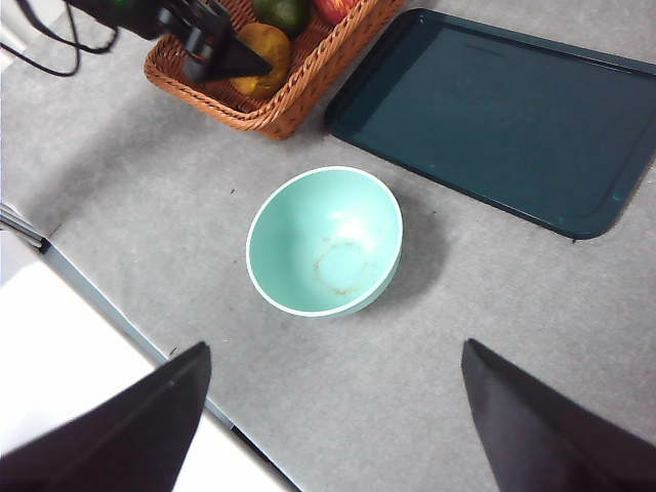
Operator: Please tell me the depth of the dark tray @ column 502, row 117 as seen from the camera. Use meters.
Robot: 0.39 meters
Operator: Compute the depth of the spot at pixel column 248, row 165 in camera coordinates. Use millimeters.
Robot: 460 millimeters
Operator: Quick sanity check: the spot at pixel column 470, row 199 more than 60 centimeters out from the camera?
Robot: No
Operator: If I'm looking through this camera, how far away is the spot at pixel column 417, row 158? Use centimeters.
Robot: 40 centimeters
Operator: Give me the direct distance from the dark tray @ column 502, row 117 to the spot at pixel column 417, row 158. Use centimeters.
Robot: 8 centimeters
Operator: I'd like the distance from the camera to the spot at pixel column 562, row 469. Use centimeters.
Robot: 8 centimeters
